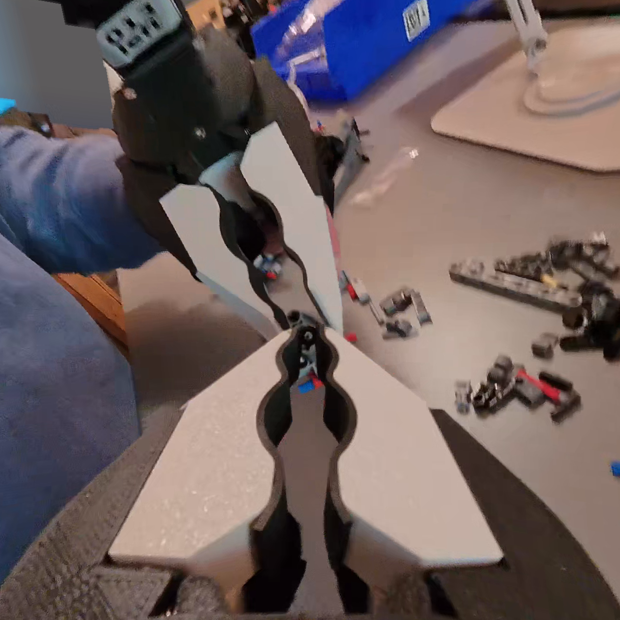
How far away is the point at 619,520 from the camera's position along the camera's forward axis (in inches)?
6.12

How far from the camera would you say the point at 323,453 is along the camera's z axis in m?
0.24

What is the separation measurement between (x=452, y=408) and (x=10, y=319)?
263mm

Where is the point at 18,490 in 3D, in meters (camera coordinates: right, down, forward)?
(-0.148, 0.093, 0.190)

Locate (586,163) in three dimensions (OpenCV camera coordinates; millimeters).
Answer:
(196, -99, 309)

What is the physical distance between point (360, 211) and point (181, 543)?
14.74 inches

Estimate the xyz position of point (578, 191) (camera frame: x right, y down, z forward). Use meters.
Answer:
(0.187, -0.078, 0.299)

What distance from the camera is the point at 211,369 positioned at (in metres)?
0.34

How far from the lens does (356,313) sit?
1.017ft

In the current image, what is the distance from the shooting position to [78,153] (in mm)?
327

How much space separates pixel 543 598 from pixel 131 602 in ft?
0.20

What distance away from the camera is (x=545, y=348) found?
0.22 metres

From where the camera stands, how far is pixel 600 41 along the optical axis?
41.1 cm

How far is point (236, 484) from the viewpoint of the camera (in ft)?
0.23

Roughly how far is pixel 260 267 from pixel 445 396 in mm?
229

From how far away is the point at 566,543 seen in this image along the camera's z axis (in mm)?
61
